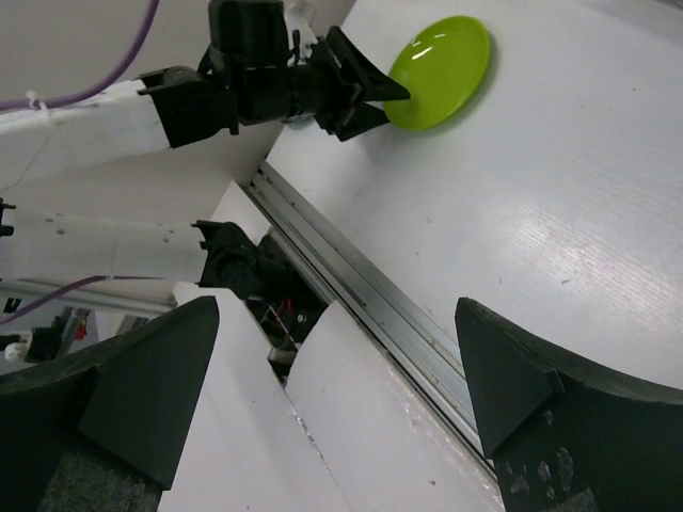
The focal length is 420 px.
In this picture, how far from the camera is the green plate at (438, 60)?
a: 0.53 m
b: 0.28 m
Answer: a
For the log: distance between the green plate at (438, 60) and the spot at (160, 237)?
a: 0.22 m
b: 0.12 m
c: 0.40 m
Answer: c
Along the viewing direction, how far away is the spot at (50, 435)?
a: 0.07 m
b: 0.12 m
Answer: a
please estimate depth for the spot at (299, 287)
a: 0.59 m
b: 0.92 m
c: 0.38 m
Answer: a
